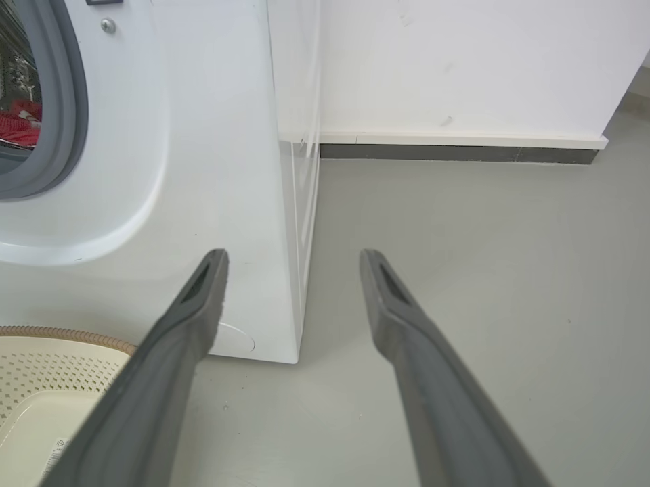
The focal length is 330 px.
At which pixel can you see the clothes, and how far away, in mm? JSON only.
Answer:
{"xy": [13, 125], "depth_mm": 347}

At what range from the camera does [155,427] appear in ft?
0.191

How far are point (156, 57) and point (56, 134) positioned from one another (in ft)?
0.411

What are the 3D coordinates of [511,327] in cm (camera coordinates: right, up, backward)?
(30.0, -13.5, -56.8)

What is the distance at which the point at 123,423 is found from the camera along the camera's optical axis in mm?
56

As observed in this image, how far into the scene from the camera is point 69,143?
0.809 feet

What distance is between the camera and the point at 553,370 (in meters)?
0.517

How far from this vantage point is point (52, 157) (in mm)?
254

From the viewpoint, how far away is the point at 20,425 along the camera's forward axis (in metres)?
0.427

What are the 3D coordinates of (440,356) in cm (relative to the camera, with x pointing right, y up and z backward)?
(2.5, -2.5, -7.6)

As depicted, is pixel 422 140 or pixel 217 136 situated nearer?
pixel 217 136

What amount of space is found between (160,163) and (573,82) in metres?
0.871

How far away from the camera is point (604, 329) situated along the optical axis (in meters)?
0.564

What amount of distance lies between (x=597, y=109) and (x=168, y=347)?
3.308 ft

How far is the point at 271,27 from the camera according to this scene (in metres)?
0.178

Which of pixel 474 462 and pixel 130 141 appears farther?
pixel 130 141

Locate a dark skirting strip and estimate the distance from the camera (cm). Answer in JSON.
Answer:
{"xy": [452, 153], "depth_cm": 88.3}

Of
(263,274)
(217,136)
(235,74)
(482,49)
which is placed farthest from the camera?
(482,49)

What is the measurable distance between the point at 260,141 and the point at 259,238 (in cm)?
9.8

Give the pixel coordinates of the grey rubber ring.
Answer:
(70,128)
